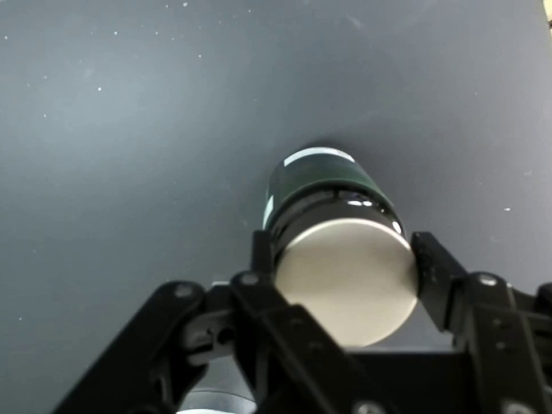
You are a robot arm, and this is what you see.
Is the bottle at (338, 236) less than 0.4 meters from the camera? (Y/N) Y
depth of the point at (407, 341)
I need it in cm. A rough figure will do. It's roughly 32 centimeters from the lens.
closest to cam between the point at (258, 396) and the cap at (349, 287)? The point at (258, 396) is in front.
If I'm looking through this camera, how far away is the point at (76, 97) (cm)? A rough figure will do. 27 centimeters or so.
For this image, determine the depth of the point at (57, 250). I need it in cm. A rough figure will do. It's about 31 centimeters away.
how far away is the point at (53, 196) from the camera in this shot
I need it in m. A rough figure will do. Depth: 0.29 meters.
